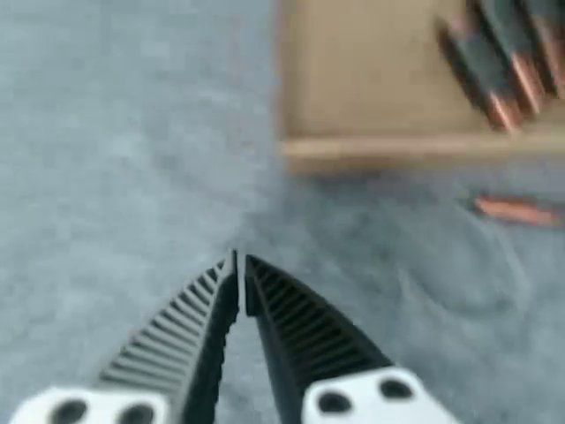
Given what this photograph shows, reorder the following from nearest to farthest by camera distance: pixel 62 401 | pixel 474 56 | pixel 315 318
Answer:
pixel 62 401, pixel 315 318, pixel 474 56

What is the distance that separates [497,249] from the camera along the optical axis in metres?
0.167

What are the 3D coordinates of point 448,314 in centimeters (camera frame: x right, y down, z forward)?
(7.2, 4.3, 16.6)

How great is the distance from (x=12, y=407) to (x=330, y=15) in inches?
9.20

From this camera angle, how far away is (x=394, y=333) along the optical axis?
0.166 meters

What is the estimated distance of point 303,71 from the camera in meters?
0.187

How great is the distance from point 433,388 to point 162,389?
12.6 centimetres

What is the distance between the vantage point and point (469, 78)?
0.568ft

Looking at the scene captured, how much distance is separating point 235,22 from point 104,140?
0.286 ft

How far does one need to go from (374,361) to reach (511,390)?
4.71 inches

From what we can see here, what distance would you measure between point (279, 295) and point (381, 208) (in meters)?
0.082

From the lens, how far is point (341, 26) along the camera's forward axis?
188mm

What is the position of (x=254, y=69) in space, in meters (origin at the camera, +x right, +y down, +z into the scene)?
(-0.010, -0.070, 0.197)

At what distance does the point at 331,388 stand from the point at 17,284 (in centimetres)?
17.9

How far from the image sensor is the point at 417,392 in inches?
2.89

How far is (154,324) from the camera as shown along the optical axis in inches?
3.81

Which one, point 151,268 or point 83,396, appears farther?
point 151,268

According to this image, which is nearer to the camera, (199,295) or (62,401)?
(62,401)

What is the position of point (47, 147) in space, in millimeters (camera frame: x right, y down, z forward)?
(-114, -32, 200)

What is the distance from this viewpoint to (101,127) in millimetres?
199

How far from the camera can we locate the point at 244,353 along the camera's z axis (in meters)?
0.164

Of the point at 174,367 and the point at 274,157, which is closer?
the point at 174,367

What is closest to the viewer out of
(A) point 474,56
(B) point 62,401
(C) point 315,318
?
(B) point 62,401
